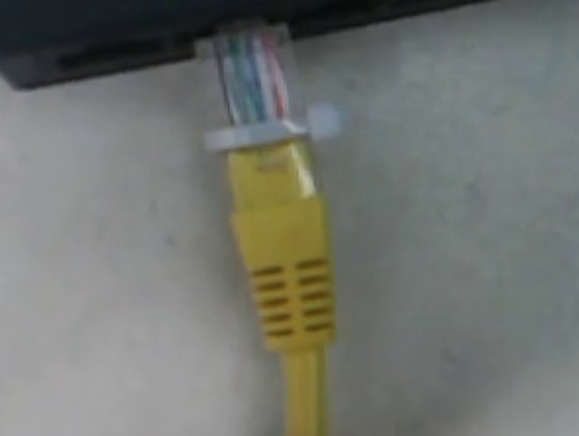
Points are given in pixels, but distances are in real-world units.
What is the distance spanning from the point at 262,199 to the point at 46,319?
0.115 ft

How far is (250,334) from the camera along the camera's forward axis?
0.13 meters

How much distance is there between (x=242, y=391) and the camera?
0.13m

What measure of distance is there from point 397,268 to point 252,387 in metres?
0.03

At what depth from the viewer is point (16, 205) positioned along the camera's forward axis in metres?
0.13

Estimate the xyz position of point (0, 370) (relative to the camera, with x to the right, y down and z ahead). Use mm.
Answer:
(-37, 20, 125)

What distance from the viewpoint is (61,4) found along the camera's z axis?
4.06 inches

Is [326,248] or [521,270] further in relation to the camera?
[521,270]

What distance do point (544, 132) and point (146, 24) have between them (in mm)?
61

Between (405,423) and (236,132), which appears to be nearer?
(236,132)

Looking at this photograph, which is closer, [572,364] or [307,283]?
[307,283]

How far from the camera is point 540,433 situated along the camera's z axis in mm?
136

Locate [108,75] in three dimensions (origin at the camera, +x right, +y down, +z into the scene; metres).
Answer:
(-0.023, -0.018, 0.126)

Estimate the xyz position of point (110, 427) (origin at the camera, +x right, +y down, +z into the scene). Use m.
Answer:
(-0.024, 0.028, 0.127)

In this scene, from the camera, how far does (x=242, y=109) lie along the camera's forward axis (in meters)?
0.11

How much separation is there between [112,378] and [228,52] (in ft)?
0.15

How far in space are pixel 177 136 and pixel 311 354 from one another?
3.5cm

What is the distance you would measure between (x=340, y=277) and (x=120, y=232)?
3.0 centimetres

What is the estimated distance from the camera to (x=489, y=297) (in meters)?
0.14

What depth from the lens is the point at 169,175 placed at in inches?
5.08

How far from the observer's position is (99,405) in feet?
0.42
